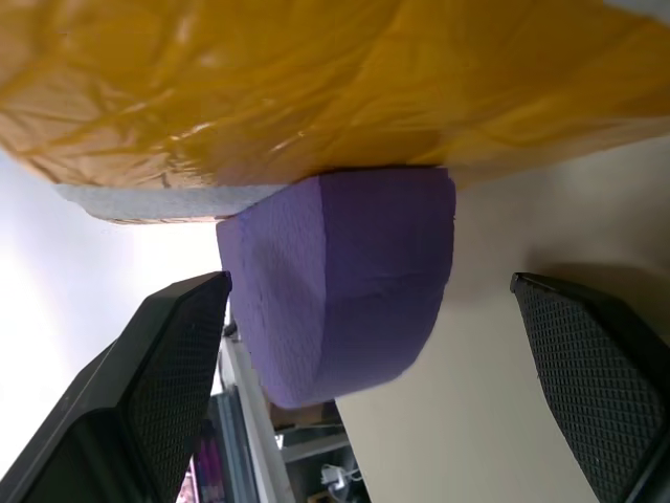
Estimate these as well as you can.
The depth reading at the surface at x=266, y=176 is 7.3cm.
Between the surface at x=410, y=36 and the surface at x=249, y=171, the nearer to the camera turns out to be the surface at x=410, y=36.
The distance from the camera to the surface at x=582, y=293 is 7.8cm.
